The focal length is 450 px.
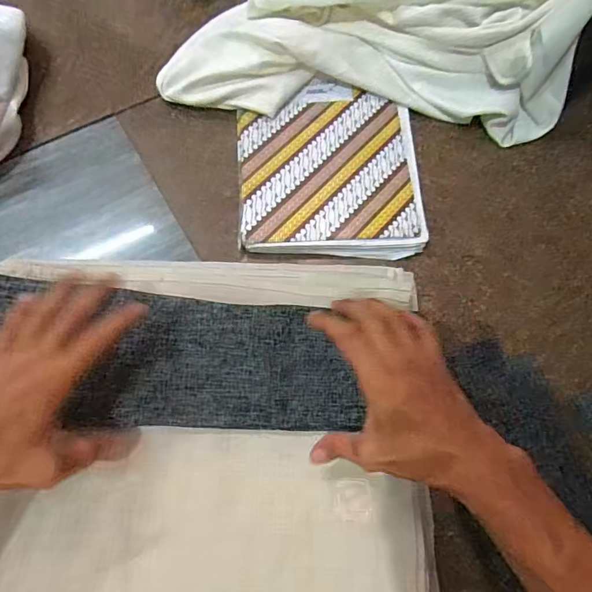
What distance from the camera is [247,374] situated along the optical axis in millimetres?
407

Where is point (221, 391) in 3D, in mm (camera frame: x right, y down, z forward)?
(-68, 87, 405)

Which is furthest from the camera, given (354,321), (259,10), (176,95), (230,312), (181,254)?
(259,10)

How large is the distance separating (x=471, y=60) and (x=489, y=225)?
21.2cm

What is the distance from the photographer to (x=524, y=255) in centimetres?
53.7

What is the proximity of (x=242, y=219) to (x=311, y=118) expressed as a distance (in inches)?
6.81

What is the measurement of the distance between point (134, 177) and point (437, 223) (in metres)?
0.38

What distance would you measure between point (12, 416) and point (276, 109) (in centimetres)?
44.8

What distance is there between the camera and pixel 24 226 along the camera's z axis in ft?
1.71

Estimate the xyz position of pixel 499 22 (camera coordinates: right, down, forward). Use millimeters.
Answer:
(246, -331, 541)

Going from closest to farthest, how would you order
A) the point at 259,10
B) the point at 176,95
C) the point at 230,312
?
the point at 230,312 → the point at 176,95 → the point at 259,10

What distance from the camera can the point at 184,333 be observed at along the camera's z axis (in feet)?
1.36

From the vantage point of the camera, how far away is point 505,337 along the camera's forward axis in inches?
19.53

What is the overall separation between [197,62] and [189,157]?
11.8cm

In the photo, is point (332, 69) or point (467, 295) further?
point (332, 69)

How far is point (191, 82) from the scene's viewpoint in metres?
0.56

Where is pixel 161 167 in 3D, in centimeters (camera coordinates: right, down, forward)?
(-16.7, -16.0, 55.5)

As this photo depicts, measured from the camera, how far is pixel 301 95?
0.58 meters

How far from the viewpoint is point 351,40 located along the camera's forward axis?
575 mm

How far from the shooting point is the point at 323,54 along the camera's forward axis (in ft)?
1.89

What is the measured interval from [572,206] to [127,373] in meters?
0.56

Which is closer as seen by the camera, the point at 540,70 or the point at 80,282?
the point at 80,282

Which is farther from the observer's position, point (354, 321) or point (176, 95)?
point (176, 95)
